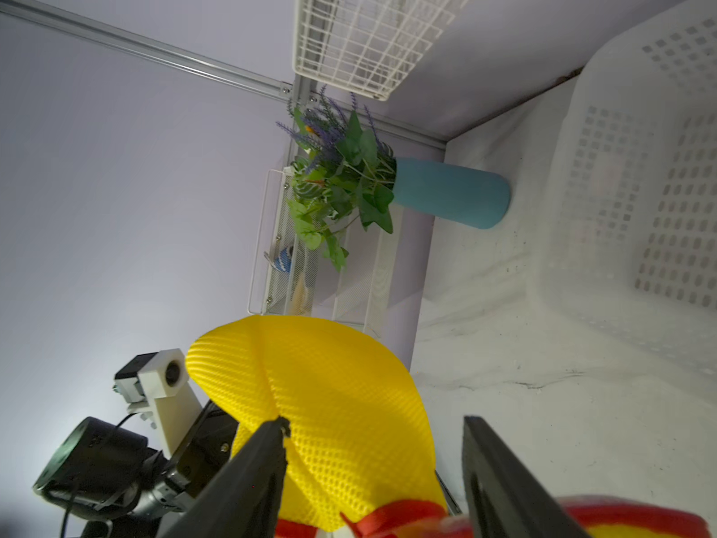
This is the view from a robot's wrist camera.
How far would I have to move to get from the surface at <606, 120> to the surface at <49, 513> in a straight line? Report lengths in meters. 1.223 meters
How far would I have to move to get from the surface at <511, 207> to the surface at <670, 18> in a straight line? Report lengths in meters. 0.306 meters
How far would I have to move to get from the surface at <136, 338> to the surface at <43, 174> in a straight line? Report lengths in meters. 0.355 meters
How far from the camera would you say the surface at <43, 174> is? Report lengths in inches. 24.2 inches
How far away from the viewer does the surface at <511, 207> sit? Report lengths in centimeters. 52.3 centimeters
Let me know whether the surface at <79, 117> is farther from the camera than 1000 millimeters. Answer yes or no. No
